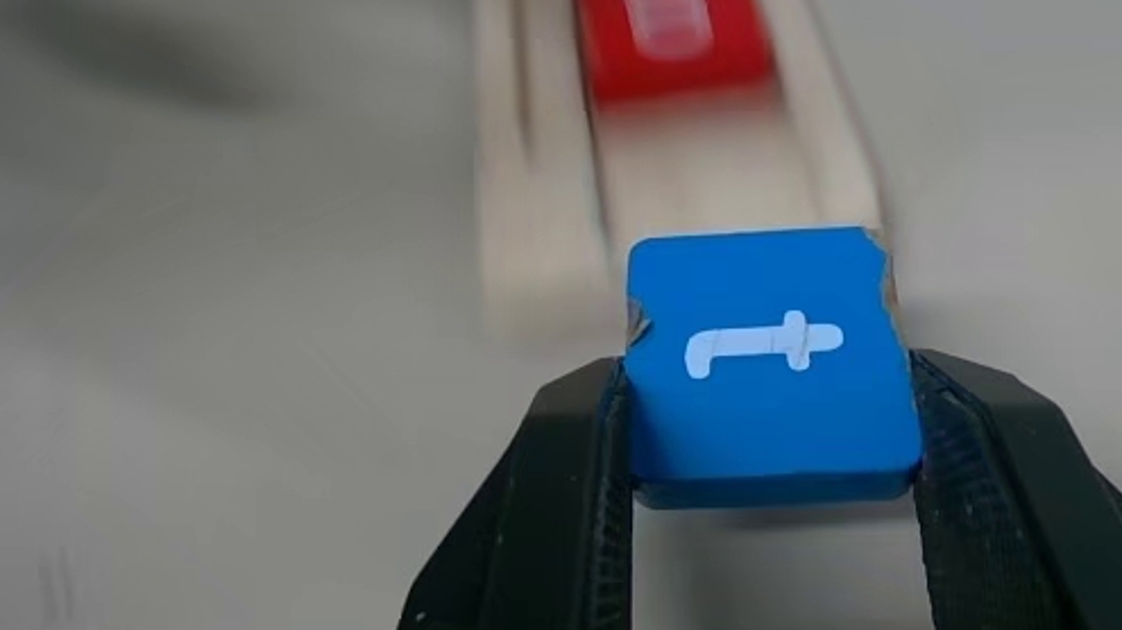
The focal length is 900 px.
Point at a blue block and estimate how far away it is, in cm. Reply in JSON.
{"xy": [769, 372], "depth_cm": 9.4}
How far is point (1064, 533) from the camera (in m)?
0.06
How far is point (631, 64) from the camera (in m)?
0.15
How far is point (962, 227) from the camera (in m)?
0.13
